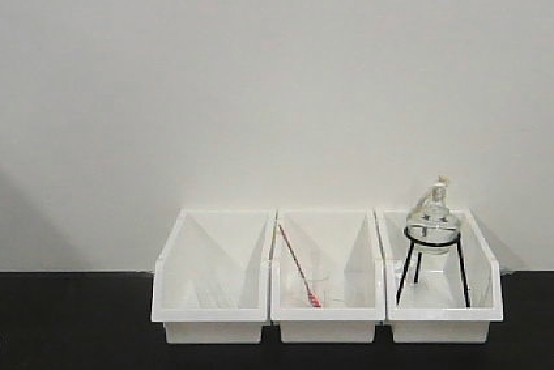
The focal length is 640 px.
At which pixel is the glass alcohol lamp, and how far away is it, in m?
(431, 224), 0.939 m
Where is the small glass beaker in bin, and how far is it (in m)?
(318, 290), 0.989 m
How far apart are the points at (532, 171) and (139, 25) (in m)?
0.637
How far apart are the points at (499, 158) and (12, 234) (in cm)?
80.4
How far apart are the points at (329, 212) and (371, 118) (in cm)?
16.6
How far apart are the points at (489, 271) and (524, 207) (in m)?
0.212
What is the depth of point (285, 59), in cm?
94.6
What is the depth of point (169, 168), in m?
1.010
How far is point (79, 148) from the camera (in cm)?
100.7
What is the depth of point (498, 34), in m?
0.936
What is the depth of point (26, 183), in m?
1.036
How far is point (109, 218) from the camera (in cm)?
104.5
